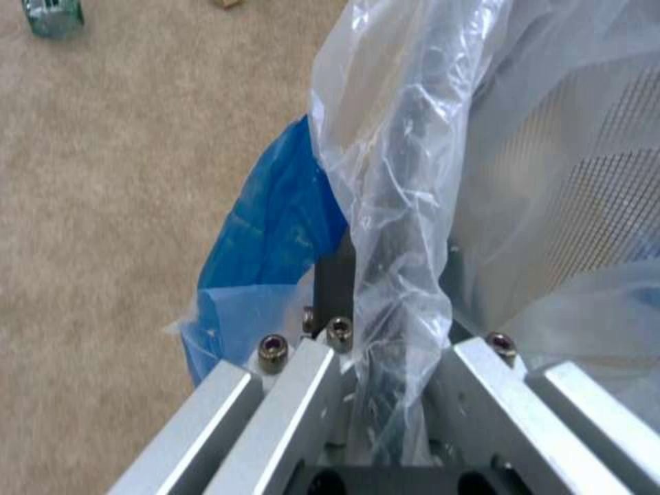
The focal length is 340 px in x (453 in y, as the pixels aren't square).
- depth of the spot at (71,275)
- The depth is 42.5 cm.
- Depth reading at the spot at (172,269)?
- The depth is 45.3 cm.
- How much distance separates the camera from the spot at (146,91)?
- Estimated at 53.8 cm.
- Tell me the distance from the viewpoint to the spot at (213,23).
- That's 61.0 cm.
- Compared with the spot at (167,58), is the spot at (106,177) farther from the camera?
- No
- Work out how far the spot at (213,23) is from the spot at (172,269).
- Best guess: 36.6 cm.
